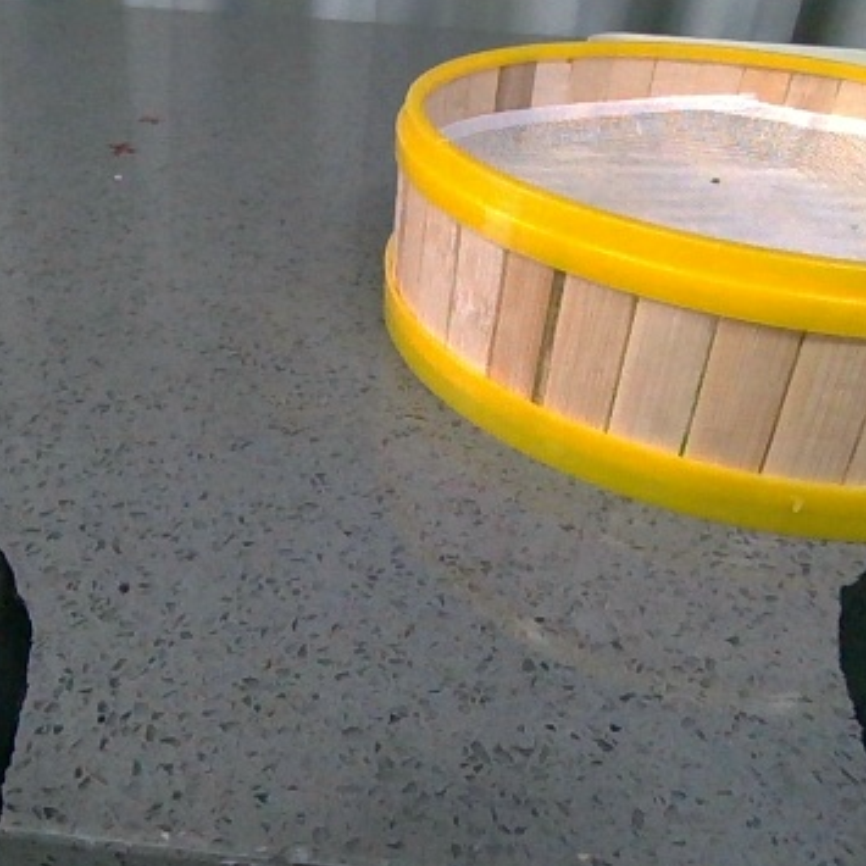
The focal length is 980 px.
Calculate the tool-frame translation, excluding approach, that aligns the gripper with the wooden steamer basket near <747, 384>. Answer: Right by 82 millimeters / down by 33 millimeters.
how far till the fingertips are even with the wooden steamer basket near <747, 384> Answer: 111 millimeters.
